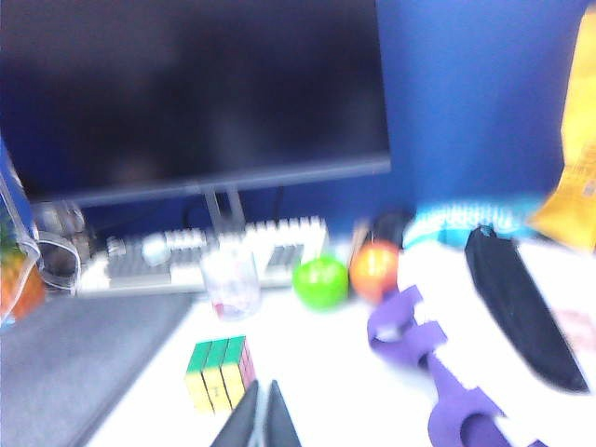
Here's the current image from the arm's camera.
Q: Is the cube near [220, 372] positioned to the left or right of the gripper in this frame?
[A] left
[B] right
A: A
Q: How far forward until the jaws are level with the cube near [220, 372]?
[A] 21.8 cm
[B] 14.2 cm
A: A
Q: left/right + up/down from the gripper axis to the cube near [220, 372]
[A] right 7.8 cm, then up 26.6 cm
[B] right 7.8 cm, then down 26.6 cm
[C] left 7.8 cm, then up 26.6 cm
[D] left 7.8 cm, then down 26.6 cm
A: D
